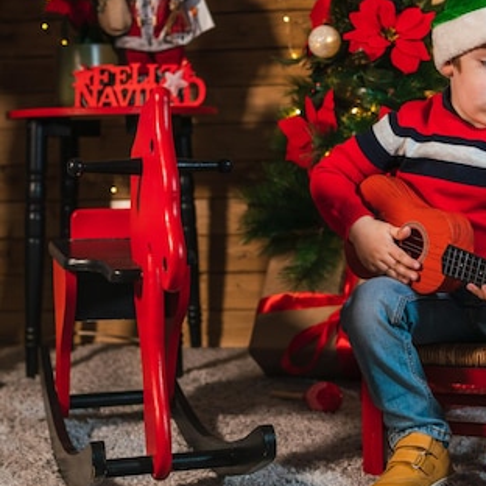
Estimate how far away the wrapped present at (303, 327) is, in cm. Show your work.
Endpoints: (347, 272), (347, 380)
Real size: about 23.7 cm
Apparent size = 380 - 272 = 108 px
Focal length: about 1170 px
Distance = focal length * real size / apparent size = 1170 * 23.7 / 108 = 256.8 cm
